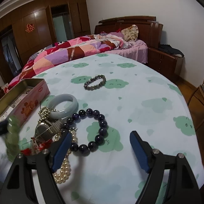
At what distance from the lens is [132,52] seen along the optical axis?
1152 millimetres

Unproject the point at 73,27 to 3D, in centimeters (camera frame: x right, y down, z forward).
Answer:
(-93.1, -253.1, 240.8)

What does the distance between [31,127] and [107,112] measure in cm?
17.1

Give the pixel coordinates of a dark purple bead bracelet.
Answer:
[97, 130]

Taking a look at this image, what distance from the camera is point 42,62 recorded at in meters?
0.78

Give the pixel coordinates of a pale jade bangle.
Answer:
(64, 105)

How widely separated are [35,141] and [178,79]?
1.89 meters

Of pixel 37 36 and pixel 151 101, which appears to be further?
pixel 37 36

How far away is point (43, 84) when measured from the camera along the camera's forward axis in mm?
233

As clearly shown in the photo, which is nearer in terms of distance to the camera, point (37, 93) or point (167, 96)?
point (167, 96)

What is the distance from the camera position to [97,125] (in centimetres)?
16.2

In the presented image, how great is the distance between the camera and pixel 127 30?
134.6cm

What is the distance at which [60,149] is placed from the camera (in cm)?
7.6

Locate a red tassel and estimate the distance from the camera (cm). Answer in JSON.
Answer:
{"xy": [41, 146], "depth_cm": 12.2}

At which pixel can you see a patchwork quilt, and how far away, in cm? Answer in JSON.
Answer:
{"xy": [79, 48], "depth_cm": 94.8}

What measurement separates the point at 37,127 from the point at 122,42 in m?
1.36

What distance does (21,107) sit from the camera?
170 mm

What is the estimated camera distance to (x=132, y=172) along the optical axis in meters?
0.09

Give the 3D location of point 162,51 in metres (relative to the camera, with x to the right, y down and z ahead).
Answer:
(0.917, -0.767, 1.089)

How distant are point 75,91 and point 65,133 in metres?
0.16

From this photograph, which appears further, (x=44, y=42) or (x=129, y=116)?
(x=44, y=42)

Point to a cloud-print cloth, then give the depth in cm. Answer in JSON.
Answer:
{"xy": [141, 94], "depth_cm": 20.2}

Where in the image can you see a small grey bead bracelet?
[94, 82]
